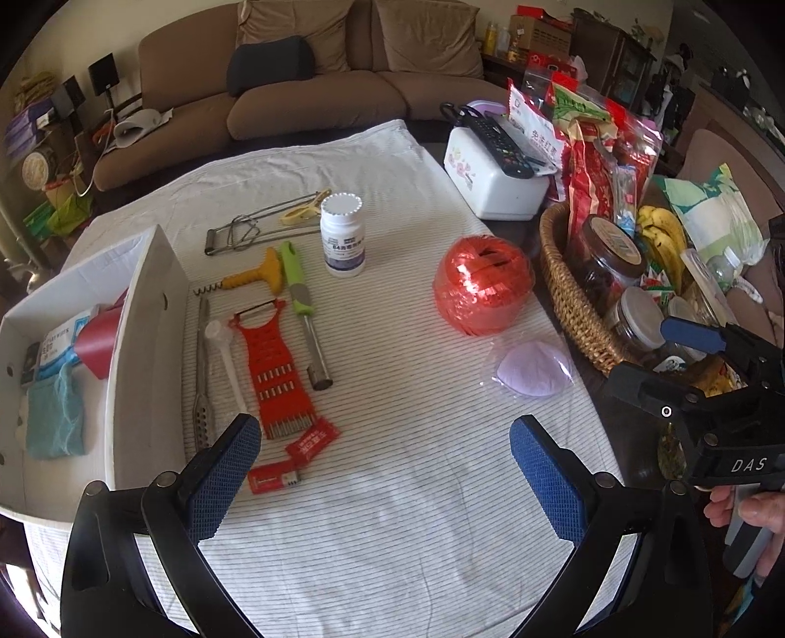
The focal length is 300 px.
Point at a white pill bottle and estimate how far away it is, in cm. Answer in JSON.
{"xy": [343, 234], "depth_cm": 29.7}
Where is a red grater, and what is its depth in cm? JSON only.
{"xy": [275, 366], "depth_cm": 27.9}
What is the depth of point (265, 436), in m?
0.249
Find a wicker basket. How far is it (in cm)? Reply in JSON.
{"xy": [569, 294], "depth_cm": 26.8}
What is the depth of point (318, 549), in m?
0.199
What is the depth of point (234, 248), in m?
0.372
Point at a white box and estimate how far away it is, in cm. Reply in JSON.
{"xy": [143, 354], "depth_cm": 20.0}
